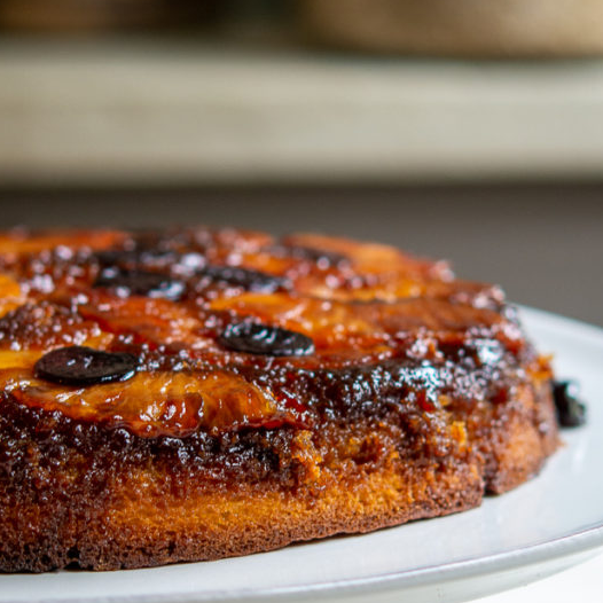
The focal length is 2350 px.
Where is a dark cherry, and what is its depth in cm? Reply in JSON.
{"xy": [85, 366], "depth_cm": 53.0}
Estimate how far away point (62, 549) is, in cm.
50.4
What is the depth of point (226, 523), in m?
0.512
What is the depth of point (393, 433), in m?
0.539
